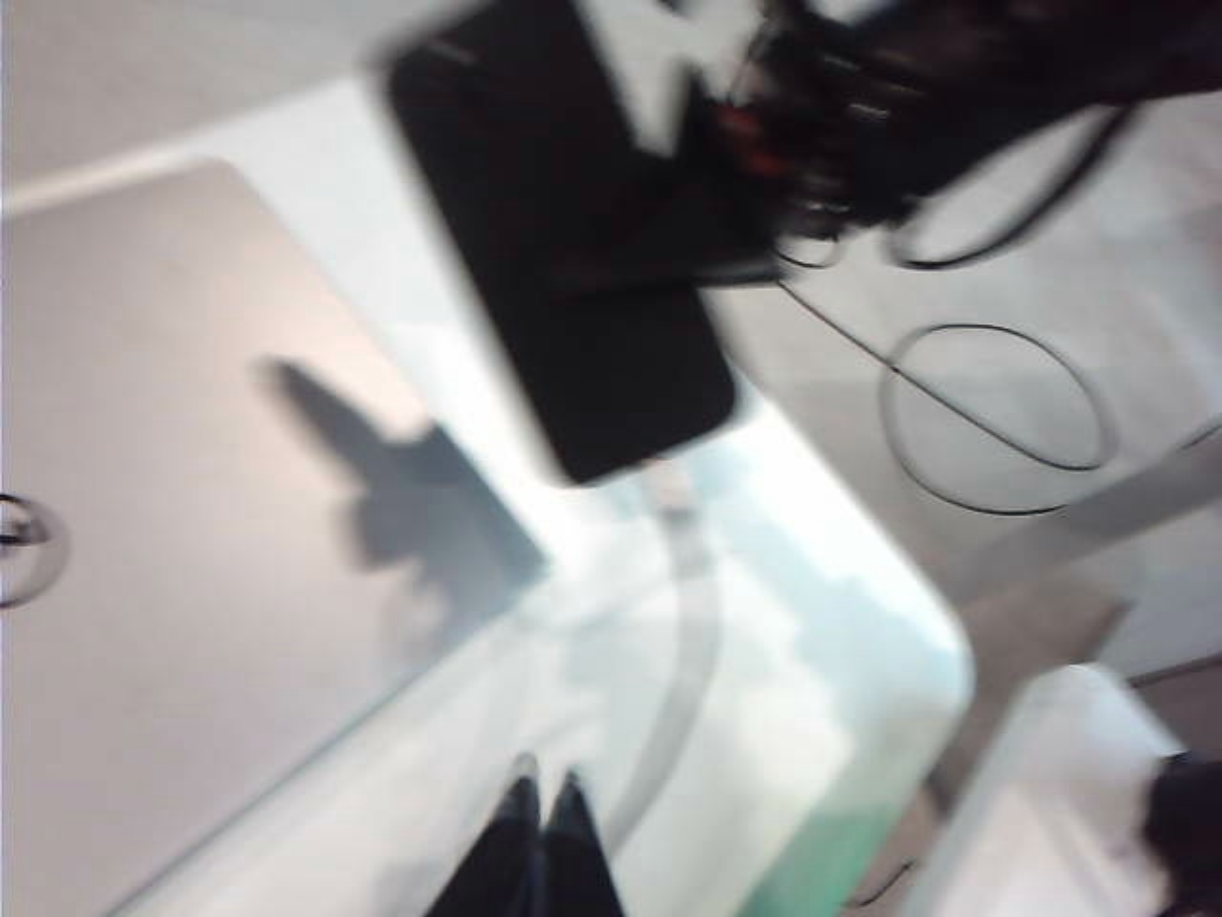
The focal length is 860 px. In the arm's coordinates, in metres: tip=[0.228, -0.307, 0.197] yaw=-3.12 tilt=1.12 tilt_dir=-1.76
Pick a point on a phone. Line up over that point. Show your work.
Phone: pixel (573, 266)
Where the gripper would land: below the image
Offset right in the image ≈ 0.032 m
Offset up in the image ≈ 0.191 m
Image right, in the arm's axes = (cos(yaw), sin(yaw)) = (cos(-3.12), sin(-3.12)) = (-1.000, -0.022)
Image up, in the arm's axes = (-sin(yaw), cos(yaw)) = (0.022, -1.000)
Move = offset right × image right + offset up × image up = 0.032 × (-1.000, -0.022) + 0.191 × (0.022, -1.000) = (-0.028, -0.192) m
New position = tip + move = (0.228, -0.307) + (-0.028, -0.192) = (0.200, -0.499) m
Length of the move = √((-0.028)² + (-0.192)²) = 0.194 m
Already lined up (within 0.02 m)? 0.194 ≥ 0.02, so no
